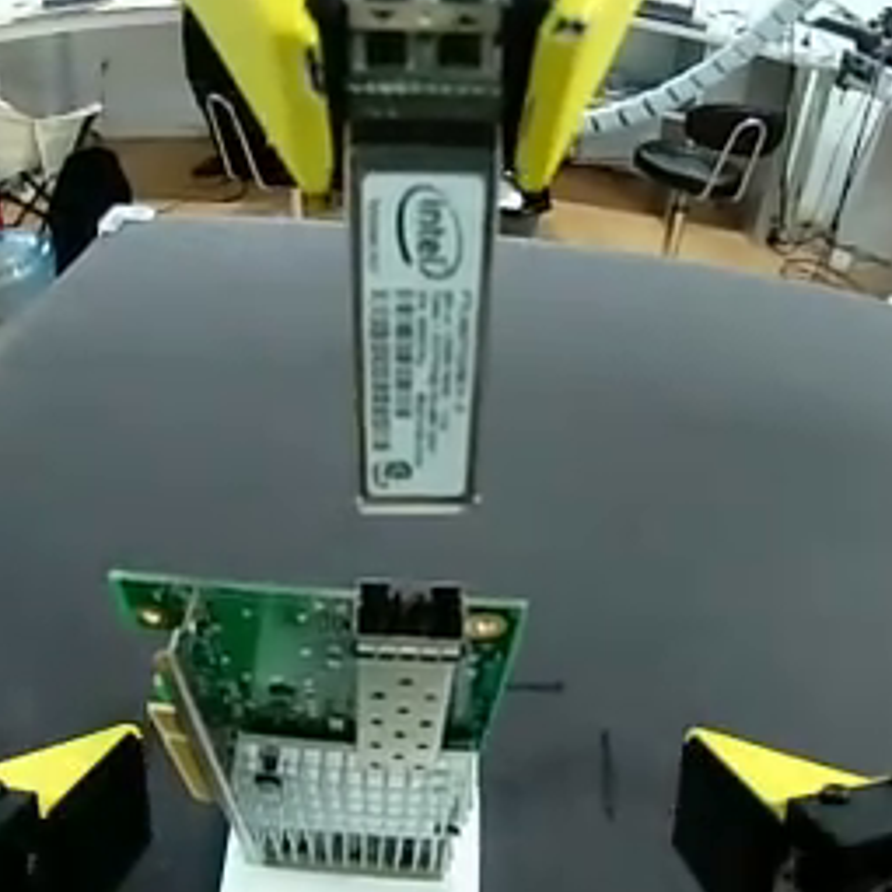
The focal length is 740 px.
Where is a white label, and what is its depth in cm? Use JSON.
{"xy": [425, 218], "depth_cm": 7.1}
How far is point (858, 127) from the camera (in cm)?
178.5
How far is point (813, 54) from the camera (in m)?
1.856
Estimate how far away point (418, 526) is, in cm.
32.4
